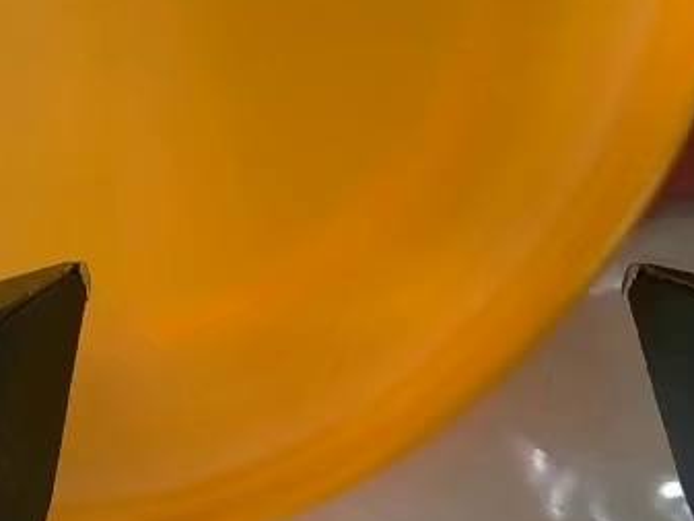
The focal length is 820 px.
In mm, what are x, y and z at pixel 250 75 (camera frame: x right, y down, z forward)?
(-18, -34, 149)

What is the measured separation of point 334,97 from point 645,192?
6.3 centimetres

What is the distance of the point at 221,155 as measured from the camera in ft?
0.479

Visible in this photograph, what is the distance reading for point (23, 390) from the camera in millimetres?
80

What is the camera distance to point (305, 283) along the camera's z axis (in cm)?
13.4

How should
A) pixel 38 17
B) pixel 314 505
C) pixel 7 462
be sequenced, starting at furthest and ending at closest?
pixel 38 17
pixel 314 505
pixel 7 462

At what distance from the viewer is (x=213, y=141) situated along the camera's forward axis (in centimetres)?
14.8

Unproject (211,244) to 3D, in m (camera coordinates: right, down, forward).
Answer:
(-0.024, -0.003, 0.142)

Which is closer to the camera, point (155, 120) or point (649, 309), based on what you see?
point (649, 309)

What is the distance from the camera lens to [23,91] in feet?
0.566

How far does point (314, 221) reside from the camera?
0.455ft

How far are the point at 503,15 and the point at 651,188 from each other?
0.051m

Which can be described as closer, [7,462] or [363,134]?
[7,462]

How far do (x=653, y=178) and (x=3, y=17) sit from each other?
14.6cm

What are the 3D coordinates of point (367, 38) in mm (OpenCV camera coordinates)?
(4, -42, 153)

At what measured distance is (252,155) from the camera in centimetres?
14.4

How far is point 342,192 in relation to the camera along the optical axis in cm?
14.1

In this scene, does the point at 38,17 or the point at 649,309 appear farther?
the point at 38,17

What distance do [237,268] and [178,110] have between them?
3.5 centimetres

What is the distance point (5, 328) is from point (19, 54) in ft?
0.389

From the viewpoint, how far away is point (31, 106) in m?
0.171

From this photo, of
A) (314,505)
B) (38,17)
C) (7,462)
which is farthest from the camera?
(38,17)
